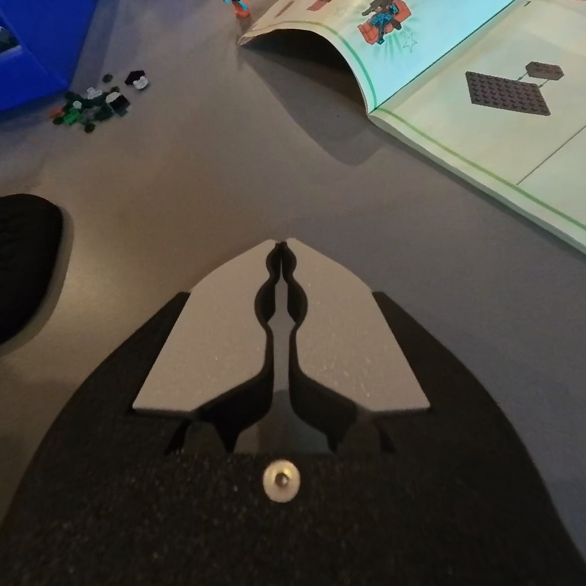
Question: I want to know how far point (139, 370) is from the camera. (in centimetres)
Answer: Approx. 7.2cm

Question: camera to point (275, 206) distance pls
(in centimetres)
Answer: Approx. 19.9cm

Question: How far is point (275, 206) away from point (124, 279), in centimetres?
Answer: Approx. 11.4cm

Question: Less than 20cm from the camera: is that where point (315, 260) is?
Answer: Yes

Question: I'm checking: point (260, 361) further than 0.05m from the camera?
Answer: Yes

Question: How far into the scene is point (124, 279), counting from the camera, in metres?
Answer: Approx. 0.206m

